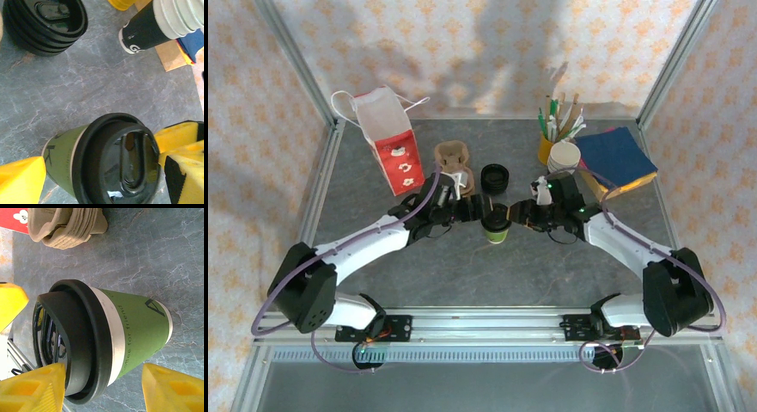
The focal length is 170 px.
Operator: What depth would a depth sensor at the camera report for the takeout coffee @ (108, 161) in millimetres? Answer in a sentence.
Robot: I'd estimate 123 mm.
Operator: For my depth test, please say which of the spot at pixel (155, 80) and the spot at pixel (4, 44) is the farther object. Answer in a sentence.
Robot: The spot at pixel (155, 80) is the farther one.
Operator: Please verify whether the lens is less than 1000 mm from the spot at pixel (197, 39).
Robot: Yes
